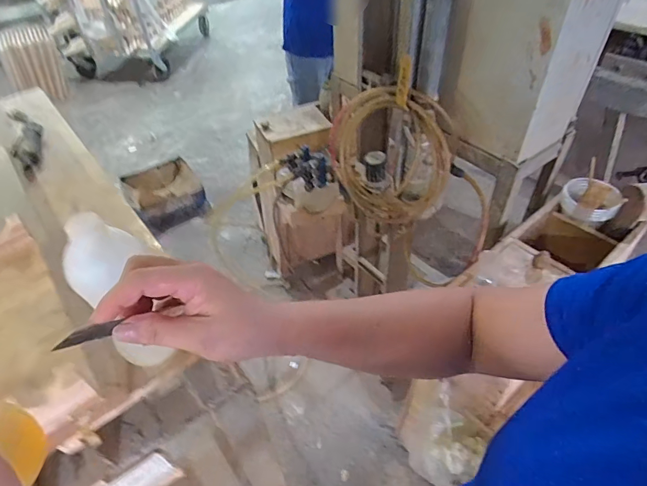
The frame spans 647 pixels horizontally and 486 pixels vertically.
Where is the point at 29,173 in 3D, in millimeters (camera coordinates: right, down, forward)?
(-618, -147, 872)

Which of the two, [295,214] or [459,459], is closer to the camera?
[459,459]

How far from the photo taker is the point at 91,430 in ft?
1.686

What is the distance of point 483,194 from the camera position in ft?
2.975

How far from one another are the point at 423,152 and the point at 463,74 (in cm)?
17.1

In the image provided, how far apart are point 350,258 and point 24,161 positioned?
1.148 meters

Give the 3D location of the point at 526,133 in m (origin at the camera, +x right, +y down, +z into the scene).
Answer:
(0.399, -0.214, 0.813)

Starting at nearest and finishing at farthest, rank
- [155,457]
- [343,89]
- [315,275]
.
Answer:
[155,457], [343,89], [315,275]

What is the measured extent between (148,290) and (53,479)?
1.576ft

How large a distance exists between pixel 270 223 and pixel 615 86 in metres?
1.284

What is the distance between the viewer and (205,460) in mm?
1296

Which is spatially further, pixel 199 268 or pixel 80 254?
pixel 80 254

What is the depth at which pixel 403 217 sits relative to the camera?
0.965m

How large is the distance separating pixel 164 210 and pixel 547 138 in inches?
68.56

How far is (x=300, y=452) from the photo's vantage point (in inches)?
50.80

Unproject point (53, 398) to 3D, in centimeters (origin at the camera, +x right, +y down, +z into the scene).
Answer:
(-29.8, 17.2, 45.8)

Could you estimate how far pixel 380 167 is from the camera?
991mm

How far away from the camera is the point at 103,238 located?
44.1 centimetres

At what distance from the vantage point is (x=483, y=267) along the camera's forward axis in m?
0.841

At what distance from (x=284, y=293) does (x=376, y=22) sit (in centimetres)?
110.0

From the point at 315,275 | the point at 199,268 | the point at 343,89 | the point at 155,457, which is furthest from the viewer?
the point at 315,275

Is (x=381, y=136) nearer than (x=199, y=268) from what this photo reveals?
No

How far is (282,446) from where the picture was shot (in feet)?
4.231
